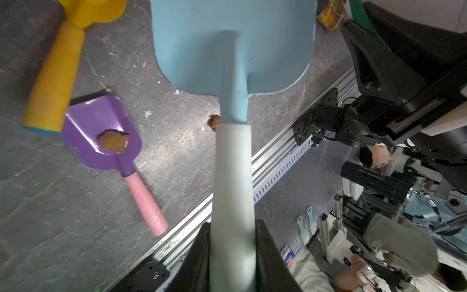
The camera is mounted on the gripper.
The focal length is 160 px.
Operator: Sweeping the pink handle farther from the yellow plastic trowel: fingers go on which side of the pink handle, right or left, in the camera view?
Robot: left
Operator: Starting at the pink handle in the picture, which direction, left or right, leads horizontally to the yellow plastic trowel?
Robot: left
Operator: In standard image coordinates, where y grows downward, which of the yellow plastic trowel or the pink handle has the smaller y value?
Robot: the yellow plastic trowel
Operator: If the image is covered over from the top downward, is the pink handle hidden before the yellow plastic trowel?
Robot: no
